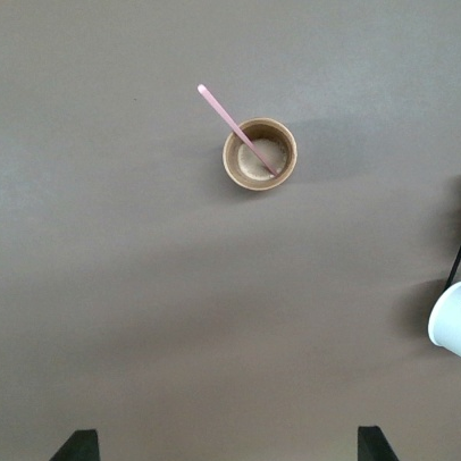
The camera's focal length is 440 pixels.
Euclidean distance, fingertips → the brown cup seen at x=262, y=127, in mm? 410 mm.
